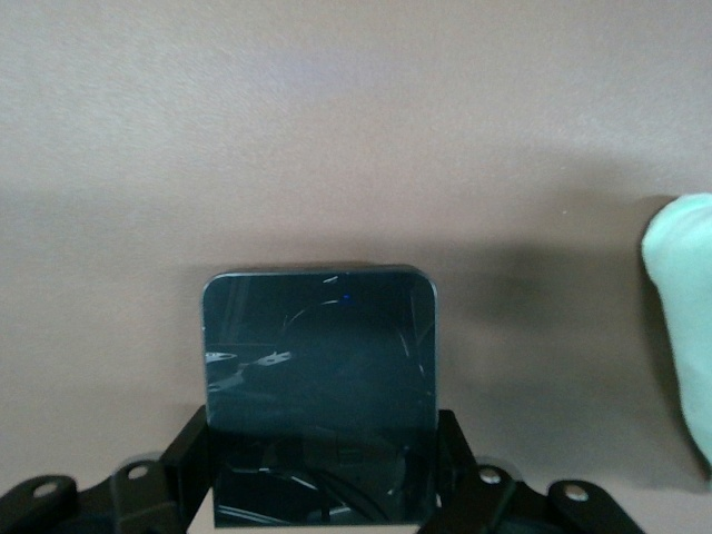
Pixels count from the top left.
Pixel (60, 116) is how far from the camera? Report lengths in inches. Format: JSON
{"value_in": 5.7}
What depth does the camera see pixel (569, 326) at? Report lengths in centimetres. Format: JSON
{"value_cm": 17.2}
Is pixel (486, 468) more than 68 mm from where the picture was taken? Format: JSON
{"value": true}
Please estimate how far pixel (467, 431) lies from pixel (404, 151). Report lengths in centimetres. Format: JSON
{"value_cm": 11.5}
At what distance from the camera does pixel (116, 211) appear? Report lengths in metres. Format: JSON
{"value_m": 0.151}
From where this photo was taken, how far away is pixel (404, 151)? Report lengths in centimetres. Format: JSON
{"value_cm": 15.5}
